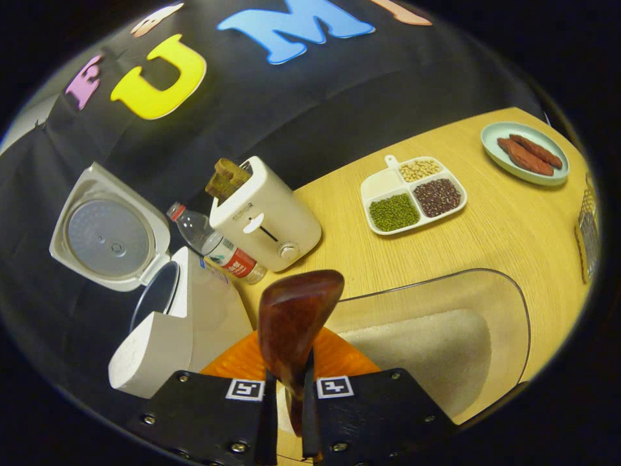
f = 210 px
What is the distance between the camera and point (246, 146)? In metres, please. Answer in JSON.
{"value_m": 0.501}
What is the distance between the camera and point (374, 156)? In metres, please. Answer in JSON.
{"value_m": 0.435}
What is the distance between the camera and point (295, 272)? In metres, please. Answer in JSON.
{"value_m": 0.335}
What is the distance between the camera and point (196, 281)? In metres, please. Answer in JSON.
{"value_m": 0.227}
